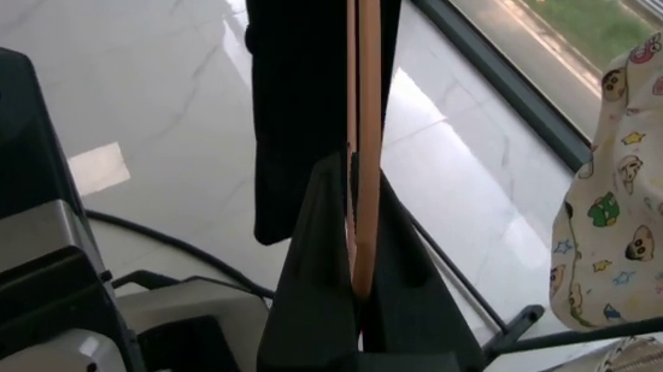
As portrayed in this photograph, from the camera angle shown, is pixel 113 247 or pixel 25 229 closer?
pixel 25 229

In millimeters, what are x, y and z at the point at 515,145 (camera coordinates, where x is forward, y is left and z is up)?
(1293, -599, 136)

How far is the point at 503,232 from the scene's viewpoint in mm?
1156

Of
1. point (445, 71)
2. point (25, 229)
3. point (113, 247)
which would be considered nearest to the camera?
point (25, 229)

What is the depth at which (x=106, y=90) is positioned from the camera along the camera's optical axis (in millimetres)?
1180

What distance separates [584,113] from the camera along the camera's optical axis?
1215mm

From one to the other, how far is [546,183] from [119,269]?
1.27m

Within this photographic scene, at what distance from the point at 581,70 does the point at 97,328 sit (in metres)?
1.34

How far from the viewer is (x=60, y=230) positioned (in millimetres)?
335

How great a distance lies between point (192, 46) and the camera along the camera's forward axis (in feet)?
4.38

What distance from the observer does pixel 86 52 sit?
1239 millimetres

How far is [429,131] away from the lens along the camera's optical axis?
1286mm

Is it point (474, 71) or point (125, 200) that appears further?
point (474, 71)

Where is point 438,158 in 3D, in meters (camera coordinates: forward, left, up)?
(1.244, -0.335, 0.091)

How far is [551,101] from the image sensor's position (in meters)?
1.28

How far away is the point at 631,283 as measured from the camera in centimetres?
50.5

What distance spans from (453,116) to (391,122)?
21.8 centimetres

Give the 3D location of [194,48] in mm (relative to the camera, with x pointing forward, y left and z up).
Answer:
(1332, 486, 489)

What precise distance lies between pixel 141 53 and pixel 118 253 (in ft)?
2.30

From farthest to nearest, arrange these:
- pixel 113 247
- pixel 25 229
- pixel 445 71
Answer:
pixel 445 71 → pixel 113 247 → pixel 25 229

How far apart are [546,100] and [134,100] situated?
133.4cm

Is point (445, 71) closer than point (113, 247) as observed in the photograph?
No

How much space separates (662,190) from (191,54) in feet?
4.30
